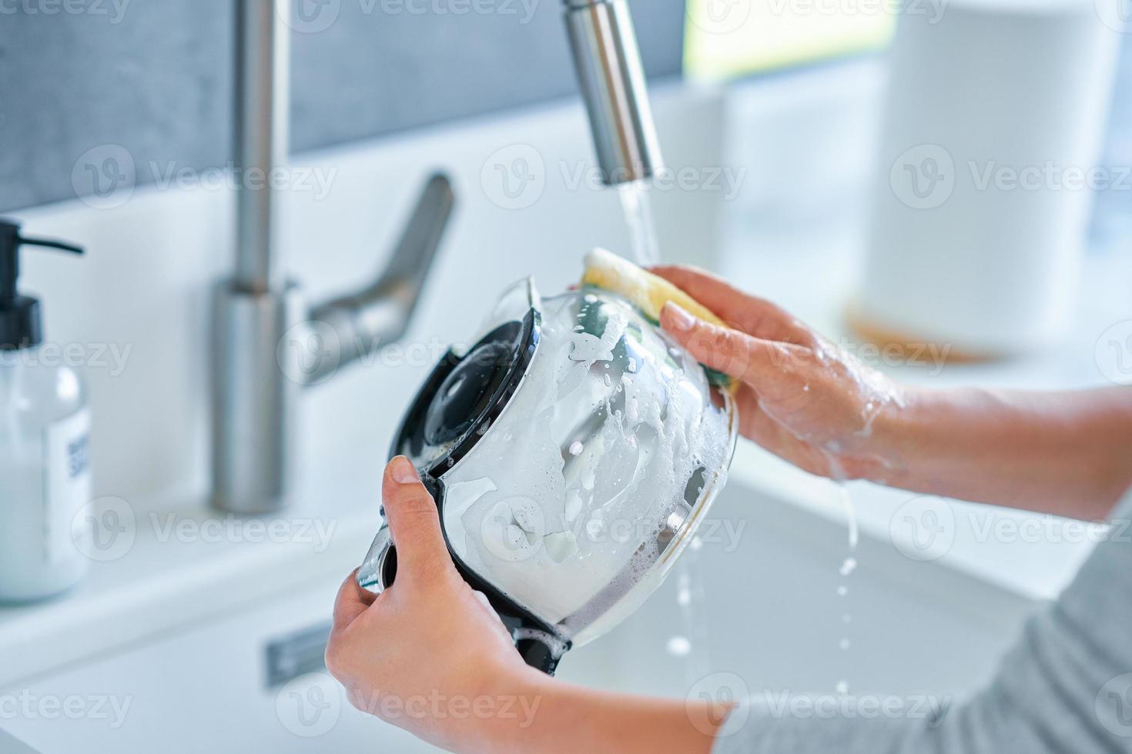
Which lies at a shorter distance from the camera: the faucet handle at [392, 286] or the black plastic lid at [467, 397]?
black plastic lid

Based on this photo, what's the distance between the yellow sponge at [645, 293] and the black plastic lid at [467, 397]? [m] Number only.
0.115

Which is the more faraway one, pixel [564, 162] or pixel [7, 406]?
pixel [564, 162]

